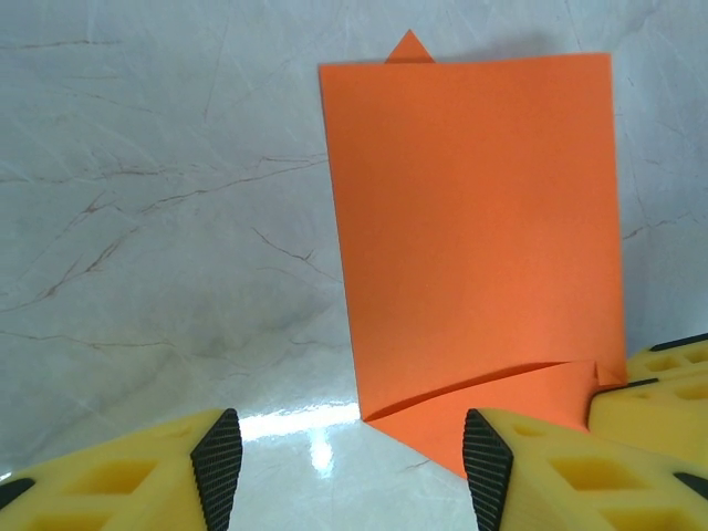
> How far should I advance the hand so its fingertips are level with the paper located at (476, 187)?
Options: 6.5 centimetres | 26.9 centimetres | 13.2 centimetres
6.5 centimetres
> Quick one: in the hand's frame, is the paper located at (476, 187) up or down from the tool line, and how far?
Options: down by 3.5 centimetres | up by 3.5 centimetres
up by 3.5 centimetres
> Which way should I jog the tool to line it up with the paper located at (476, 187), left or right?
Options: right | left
right
